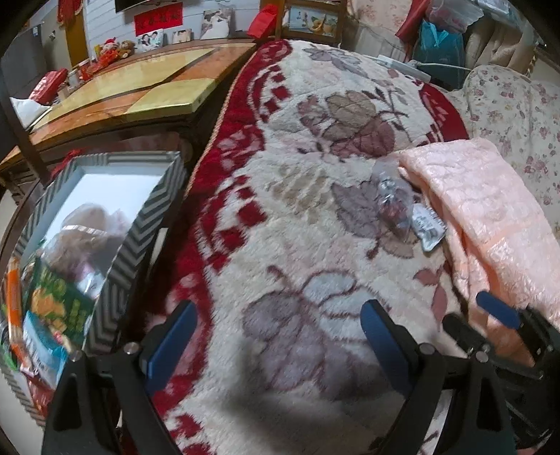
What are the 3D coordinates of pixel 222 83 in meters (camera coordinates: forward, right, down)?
(0.470, -0.147, -0.375)

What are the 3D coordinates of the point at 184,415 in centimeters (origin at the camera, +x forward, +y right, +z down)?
(11.5, -7.7, 14.9)

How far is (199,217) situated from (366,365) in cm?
21.5

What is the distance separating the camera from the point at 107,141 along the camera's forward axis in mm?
377

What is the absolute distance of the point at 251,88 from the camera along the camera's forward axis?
32.2cm

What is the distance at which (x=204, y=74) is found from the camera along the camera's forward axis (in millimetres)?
455

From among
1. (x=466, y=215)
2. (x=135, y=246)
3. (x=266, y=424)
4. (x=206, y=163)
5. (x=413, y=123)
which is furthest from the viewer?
(x=413, y=123)

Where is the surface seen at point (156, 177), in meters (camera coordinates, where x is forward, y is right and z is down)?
(0.232, -0.148, -0.062)

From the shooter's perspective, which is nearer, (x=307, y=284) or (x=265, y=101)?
(x=307, y=284)

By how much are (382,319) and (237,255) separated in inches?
5.60

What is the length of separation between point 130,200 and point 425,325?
35.3 cm

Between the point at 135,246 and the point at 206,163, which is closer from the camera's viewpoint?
the point at 135,246

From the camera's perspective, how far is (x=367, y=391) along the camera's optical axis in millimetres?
130

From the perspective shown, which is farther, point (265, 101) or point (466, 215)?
point (265, 101)

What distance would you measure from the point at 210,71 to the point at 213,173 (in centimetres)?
41.9

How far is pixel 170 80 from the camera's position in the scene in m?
0.44

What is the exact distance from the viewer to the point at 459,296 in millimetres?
206

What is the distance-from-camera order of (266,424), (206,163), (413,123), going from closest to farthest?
(266,424), (206,163), (413,123)

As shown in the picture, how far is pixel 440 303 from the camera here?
19.6cm

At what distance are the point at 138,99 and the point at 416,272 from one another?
616 mm

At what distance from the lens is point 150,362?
5.9 centimetres

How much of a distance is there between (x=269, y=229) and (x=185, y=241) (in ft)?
0.28

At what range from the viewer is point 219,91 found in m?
0.46
